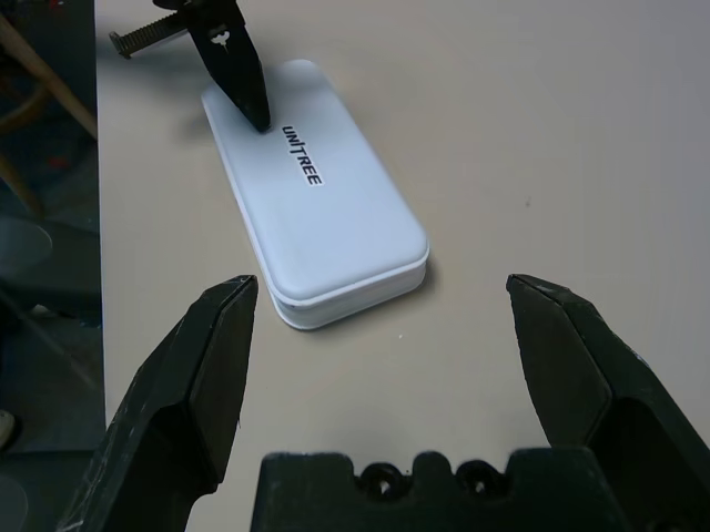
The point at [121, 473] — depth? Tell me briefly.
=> I'd estimate 2.7in.
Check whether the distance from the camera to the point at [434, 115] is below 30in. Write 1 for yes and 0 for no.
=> 1
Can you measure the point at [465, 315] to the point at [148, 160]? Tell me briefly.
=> Somewhere around 9.5in.
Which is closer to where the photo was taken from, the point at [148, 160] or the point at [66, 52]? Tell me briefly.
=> The nearer one is the point at [148, 160].
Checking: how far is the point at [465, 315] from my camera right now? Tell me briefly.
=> Roughly 9.4in from the viewpoint.
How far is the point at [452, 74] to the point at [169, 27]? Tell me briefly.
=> Roughly 8.5in in a straight line.
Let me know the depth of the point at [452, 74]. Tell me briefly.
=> Close to 14.0in.
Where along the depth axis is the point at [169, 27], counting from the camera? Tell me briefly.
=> It's 10.1in away.
